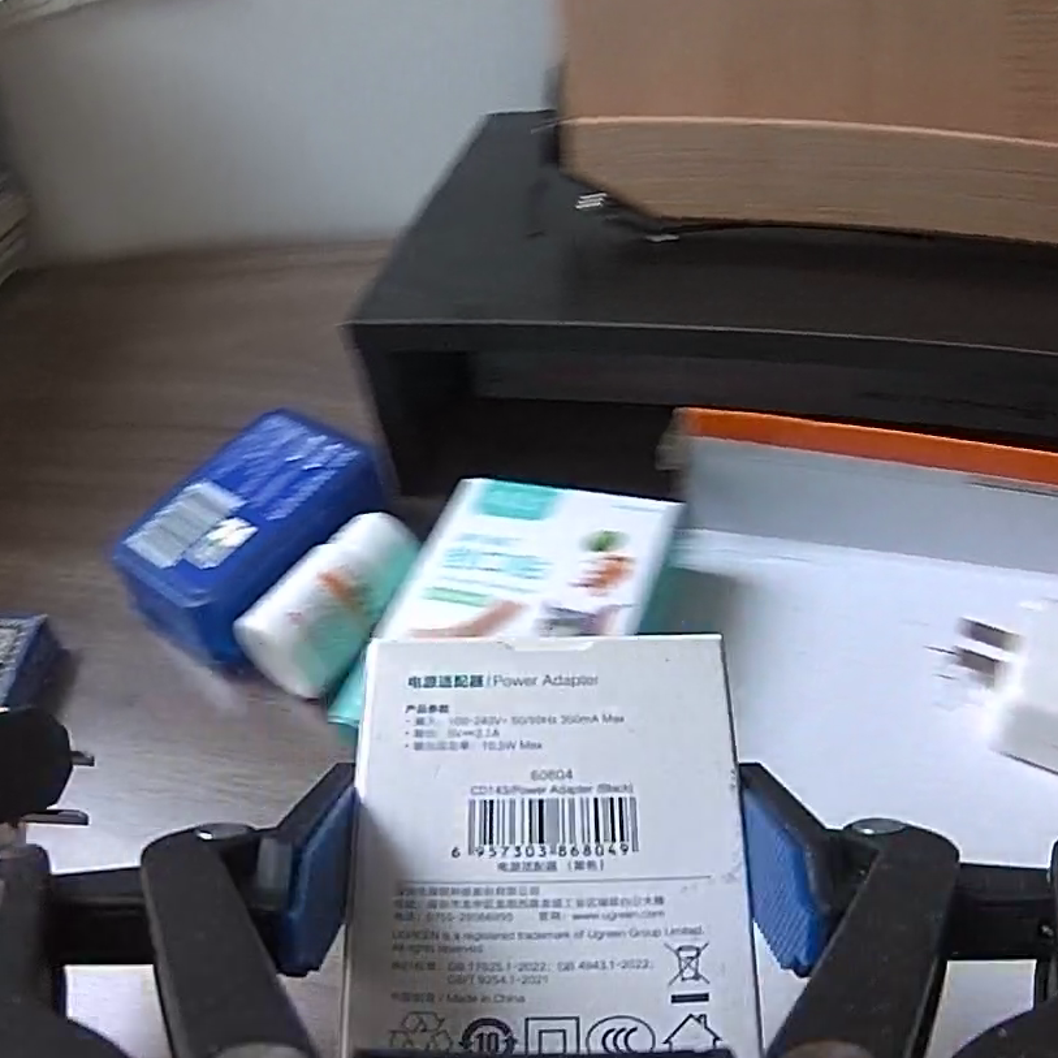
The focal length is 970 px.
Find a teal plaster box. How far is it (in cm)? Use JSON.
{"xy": [536, 573], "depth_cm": 28.1}
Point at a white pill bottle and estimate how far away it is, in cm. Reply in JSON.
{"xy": [322, 607], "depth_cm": 28.4}
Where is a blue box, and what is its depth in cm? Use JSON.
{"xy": [244, 519], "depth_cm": 31.3}
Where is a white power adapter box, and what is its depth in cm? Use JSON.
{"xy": [548, 841], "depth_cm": 12.3}
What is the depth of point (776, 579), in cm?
30.5
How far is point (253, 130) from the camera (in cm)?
49.1
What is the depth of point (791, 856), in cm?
10.3
